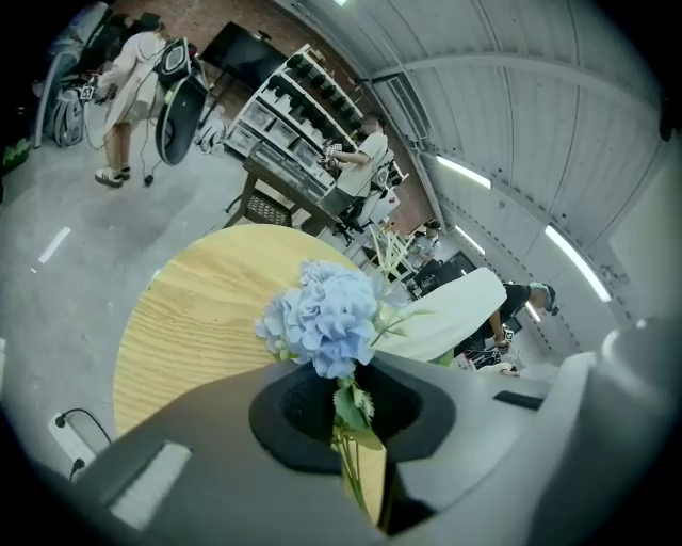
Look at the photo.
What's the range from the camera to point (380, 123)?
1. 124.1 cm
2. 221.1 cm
1
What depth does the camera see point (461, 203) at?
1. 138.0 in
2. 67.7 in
1
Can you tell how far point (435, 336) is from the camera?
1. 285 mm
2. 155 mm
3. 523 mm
2
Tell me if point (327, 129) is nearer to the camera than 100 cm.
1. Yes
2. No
2
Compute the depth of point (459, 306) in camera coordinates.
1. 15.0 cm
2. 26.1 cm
1
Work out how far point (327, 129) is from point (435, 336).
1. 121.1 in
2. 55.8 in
1
